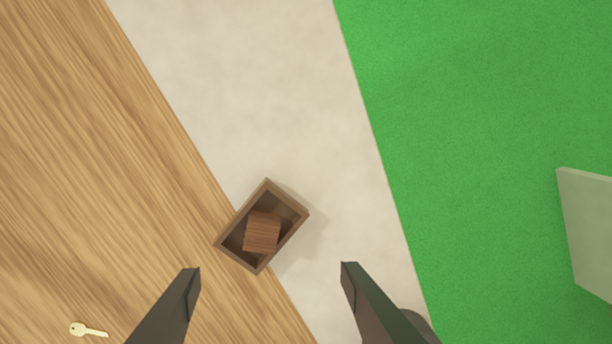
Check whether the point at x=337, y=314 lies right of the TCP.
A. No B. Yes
B.
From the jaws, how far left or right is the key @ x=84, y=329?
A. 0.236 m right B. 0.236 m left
B.
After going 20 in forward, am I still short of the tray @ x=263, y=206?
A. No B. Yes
A.
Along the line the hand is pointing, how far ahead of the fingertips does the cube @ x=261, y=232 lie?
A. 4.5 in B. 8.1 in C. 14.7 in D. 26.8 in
B.
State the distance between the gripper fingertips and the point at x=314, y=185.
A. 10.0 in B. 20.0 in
A.
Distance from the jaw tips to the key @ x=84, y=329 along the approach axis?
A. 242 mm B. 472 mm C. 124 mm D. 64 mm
A.
